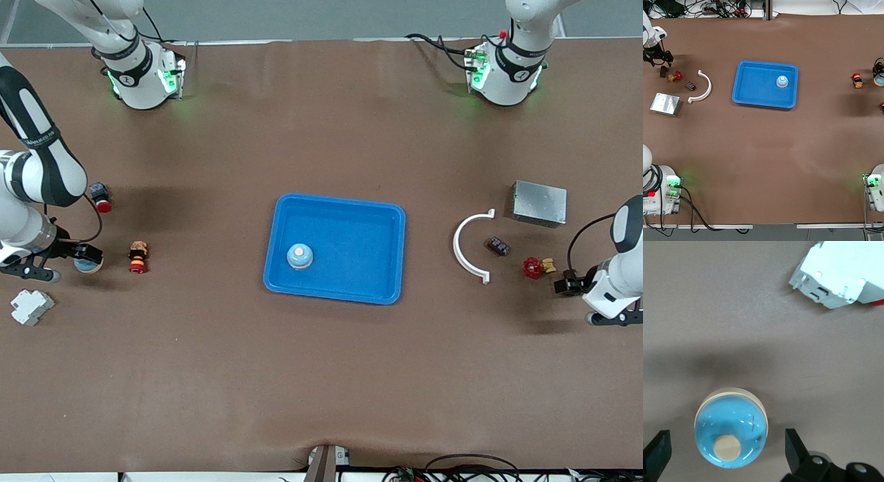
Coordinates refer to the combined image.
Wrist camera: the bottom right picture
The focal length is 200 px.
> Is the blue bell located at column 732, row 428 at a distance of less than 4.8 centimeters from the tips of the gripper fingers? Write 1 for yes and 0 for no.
1
